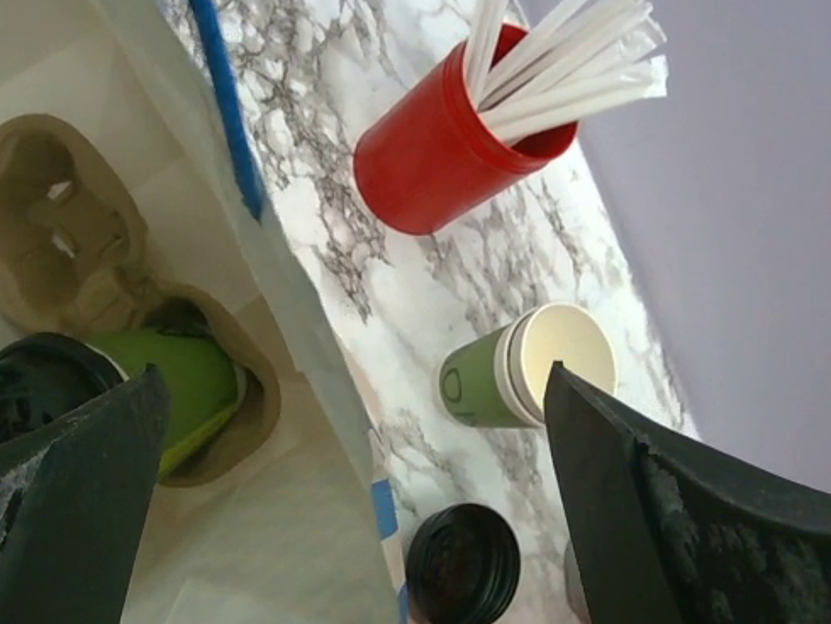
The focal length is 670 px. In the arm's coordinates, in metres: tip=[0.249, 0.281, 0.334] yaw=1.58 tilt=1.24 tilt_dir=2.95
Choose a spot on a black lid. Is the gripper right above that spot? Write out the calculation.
Black lid: at (465, 550)
Spot straight below the gripper: (115, 475)
Error right in the image ≈ 0.254 m
Error up in the image ≈ -0.050 m
Image right, in the arm's axes = (cos(yaw), sin(yaw)) = (cos(1.58), sin(1.58)) = (-0.009, 1.000)
Image up, in the arm's axes = (-sin(yaw), cos(yaw)) = (-1.000, -0.009)
Move = error right · image right + error up · image up = 0.254 · (-0.009, 1.000) + (-0.050) · (-1.000, -0.009) = (0.048, 0.254) m
New position = tip + move = (0.249, 0.281) + (0.048, 0.254) = (0.297, 0.535) m
Distance to move = √(0.048² + 0.254²) = 0.258 m
Lined up (within 0.02 m)? 0.258 ≥ 0.02, so no
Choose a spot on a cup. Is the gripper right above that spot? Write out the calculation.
Cup: at (490, 380)
Spot straight below the gripper: (115, 475)
Error right in the image ≈ 0.226 m
Error up in the image ≈ 0.064 m
Image right, in the arm's axes = (cos(yaw), sin(yaw)) = (cos(1.58), sin(1.58)) = (-0.009, 1.000)
Image up, in the arm's axes = (-sin(yaw), cos(yaw)) = (-1.000, -0.009)
Move = error right · image right + error up · image up = 0.226 · (-0.009, 1.000) + 0.064 · (-1.000, -0.009) = (-0.066, 0.225) m
New position = tip + move = (0.249, 0.281) + (-0.066, 0.225) = (0.183, 0.506) m
Distance to move = √((-0.066)² + 0.225²) = 0.234 m
Lined up (within 0.02 m)? 0.234 ≥ 0.02, so no
